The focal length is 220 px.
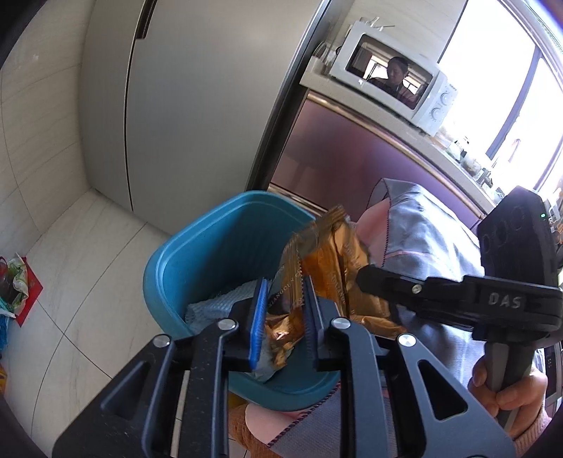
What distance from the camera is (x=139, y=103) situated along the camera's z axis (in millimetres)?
486

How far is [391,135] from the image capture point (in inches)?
19.56

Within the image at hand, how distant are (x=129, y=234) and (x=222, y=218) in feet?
2.87

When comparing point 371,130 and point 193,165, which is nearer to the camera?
point 371,130

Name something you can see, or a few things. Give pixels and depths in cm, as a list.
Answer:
- large grey refrigerator [182,116]: 49.8 cm
- blue trash bin [197,267]: 23.9 cm
- white microwave [394,81]: 53.4 cm

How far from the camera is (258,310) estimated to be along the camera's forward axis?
0.09m

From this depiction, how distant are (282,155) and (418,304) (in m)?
0.58

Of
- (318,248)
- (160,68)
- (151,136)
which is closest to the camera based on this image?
(318,248)

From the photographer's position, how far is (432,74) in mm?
453

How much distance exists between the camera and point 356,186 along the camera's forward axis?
62.0 cm

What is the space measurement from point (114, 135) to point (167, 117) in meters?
0.32

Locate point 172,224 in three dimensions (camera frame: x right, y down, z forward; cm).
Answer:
(-46.1, -1.4, 81.2)

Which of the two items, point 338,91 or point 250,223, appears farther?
point 338,91

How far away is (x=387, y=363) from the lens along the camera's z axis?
0.06 m

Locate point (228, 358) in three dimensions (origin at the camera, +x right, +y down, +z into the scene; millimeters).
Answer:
(-19, 44, 63)

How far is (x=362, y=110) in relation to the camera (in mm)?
475

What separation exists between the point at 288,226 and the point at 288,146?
1.318ft

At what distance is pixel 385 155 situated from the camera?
533mm
